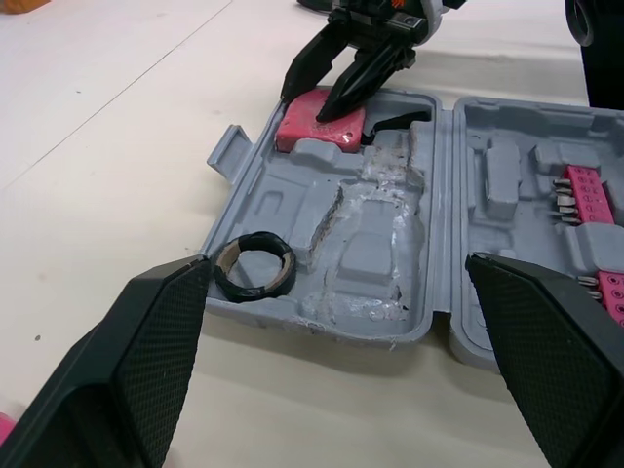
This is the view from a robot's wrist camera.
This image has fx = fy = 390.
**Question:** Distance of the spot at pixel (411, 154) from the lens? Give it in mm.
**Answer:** The depth is 247 mm.

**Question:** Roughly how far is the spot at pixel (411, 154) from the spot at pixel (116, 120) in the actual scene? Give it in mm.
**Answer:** Looks like 270 mm.

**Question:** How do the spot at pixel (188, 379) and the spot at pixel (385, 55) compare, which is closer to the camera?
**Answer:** The spot at pixel (188, 379) is nearer.

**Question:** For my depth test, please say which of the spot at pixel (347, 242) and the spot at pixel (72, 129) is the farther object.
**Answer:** I'd go with the spot at pixel (72, 129).

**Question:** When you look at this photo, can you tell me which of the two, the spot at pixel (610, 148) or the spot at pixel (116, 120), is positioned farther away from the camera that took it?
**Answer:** My answer is the spot at pixel (116, 120).

